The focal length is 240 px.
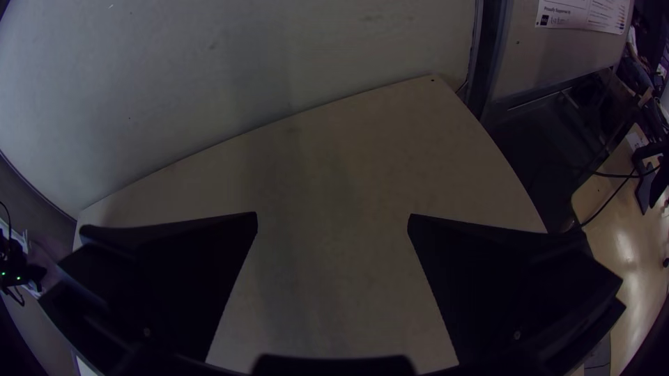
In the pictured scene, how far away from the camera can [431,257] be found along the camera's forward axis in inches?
3.34

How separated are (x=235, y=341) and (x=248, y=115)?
1.296 feet

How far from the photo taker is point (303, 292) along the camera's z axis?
265 mm

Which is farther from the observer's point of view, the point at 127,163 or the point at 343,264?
the point at 127,163

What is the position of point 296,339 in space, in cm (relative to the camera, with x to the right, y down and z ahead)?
(-4.5, 22.1, 22.9)

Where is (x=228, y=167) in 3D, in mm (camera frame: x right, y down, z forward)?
(-192, 16, 409)

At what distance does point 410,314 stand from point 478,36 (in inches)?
20.34

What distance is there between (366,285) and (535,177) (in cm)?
55.3

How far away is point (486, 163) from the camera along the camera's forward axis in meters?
0.308

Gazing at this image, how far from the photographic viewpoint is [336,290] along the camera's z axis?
259mm

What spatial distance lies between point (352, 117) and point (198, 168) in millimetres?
317

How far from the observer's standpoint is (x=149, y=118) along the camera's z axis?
0.379 meters

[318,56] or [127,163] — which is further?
[127,163]

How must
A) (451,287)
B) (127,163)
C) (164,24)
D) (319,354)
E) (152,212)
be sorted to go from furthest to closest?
(127,163)
(152,212)
(164,24)
(319,354)
(451,287)

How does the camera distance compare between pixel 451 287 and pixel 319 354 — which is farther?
pixel 319 354

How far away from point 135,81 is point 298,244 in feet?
1.338

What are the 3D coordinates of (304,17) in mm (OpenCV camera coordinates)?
(-45, -221, 326)

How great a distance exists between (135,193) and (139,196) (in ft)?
0.079

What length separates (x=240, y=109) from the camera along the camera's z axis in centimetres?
43.0

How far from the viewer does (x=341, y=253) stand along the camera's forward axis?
28.6 centimetres

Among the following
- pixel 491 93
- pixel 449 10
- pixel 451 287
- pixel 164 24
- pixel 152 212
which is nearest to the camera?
pixel 451 287

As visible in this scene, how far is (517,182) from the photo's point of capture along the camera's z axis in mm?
278

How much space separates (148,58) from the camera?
11.45 inches
